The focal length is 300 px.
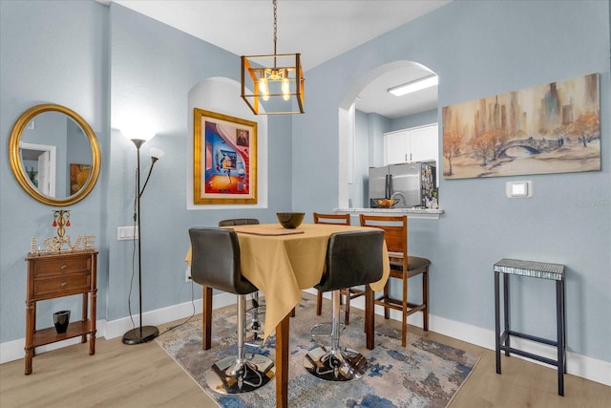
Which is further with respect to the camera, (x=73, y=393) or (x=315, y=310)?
(x=315, y=310)

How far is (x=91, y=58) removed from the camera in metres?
2.54

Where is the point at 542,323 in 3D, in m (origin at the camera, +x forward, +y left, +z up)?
(2.08, -1.67, -0.84)

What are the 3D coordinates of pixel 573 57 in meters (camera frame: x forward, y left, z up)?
(1.97, -1.79, 0.98)

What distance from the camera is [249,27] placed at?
9.78ft

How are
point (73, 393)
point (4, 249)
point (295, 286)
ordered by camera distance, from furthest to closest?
1. point (4, 249)
2. point (73, 393)
3. point (295, 286)

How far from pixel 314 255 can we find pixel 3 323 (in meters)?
2.37

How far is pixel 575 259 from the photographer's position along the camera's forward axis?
1.96 meters

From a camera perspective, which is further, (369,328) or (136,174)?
(136,174)

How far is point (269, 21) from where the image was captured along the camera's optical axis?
2.88 m

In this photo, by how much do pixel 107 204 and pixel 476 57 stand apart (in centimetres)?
334

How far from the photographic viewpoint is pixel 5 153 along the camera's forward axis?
84.4 inches

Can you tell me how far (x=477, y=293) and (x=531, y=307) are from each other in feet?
1.15

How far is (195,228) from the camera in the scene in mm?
1746

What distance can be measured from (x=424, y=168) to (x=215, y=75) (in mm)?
3574

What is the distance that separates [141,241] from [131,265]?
0.74ft

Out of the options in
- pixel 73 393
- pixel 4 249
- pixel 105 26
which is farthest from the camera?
pixel 105 26

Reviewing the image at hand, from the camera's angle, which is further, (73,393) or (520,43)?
(520,43)

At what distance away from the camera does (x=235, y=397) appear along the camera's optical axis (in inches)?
66.4

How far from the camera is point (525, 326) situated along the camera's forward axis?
2.16 m

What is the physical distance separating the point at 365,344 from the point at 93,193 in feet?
8.55

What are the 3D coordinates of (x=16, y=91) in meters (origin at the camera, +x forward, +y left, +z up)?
(2.19, 2.14, 0.83)

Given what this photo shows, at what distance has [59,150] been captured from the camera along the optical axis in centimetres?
239
